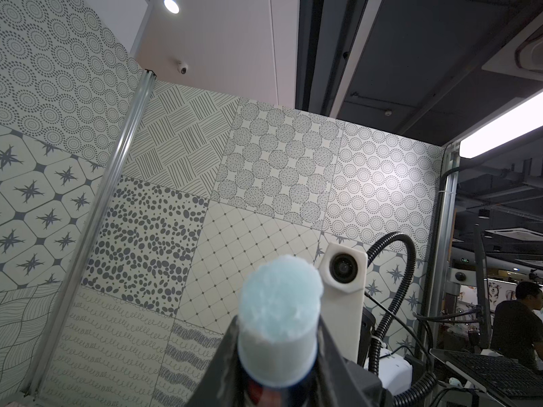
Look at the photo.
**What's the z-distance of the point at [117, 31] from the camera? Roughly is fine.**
approx. 78 cm

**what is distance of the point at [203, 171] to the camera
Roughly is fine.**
approx. 74 cm

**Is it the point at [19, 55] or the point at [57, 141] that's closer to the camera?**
the point at [19, 55]

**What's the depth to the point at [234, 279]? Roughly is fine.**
approx. 68 cm

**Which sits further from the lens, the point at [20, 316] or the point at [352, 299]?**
the point at [20, 316]

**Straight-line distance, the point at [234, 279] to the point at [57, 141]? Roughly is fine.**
approx. 57 cm

